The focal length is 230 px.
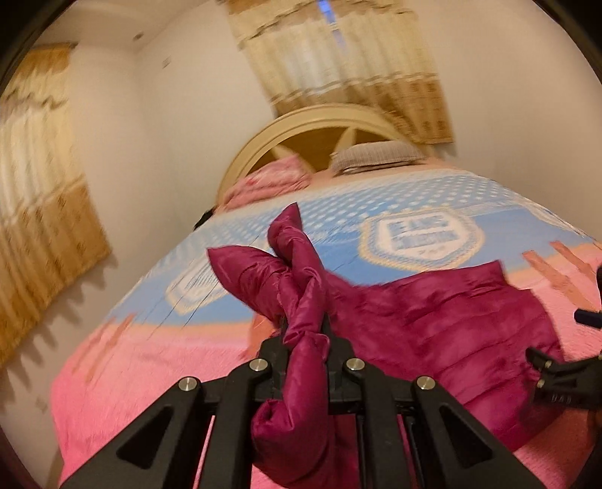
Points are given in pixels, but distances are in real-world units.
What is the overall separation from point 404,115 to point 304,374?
1.912 m

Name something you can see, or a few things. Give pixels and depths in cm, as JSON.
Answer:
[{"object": "magenta puffer jacket", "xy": [432, 324], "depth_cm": 24.2}, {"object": "striped pillow", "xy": [376, 155], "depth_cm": 133.0}, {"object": "pink folded blanket", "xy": [271, 180], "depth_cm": 138.2}]

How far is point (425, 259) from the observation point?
430 mm

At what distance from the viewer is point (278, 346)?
9.0 centimetres

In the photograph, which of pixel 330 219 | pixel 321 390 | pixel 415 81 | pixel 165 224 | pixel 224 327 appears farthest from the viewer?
pixel 165 224

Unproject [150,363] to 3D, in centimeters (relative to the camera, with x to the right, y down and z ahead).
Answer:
(-29.7, 20.2, 34.7)

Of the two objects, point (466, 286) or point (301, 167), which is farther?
point (301, 167)

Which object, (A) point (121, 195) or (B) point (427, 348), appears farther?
(A) point (121, 195)

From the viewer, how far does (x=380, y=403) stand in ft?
0.183

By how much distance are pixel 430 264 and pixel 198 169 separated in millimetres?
2053

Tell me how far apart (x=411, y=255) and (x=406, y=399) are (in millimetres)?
446

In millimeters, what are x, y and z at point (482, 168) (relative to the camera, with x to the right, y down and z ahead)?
(1593, -807, 1482)

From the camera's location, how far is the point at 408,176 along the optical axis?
1059 millimetres

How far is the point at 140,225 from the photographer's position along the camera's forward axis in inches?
61.82

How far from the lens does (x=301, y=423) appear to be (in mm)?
58

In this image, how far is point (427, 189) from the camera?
80.2 centimetres

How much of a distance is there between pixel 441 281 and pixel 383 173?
1.116 metres

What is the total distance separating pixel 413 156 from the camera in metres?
1.282
